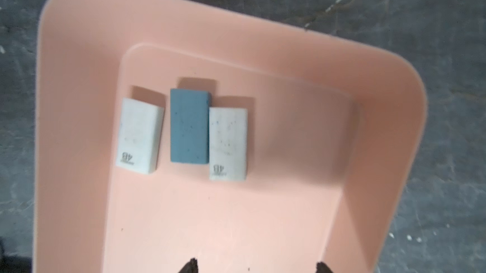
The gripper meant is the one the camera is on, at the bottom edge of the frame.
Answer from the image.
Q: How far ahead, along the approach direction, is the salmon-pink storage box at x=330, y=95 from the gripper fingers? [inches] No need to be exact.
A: Around 3 in to go.
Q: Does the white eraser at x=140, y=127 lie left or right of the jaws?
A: Going by the photo, left.
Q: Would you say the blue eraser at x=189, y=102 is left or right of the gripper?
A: Left!
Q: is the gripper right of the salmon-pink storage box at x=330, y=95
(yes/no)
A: no
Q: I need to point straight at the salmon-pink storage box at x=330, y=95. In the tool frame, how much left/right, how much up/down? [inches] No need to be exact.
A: Go 2 in to the right and 3 in up.
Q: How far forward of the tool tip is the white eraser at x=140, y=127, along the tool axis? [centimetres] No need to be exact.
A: 6 cm more.
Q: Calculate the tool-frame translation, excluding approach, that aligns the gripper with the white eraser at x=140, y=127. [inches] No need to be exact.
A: To center the white eraser at x=140, y=127 on the tool axis, the gripper moves 3 in to the left and 2 in up.
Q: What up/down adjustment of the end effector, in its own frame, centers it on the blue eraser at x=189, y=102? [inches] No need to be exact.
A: In the tool frame, the vertical correction needed to align with the blue eraser at x=189, y=102 is 3 in up.
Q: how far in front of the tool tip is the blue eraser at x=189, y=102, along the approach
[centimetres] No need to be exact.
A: Around 6 cm to go.
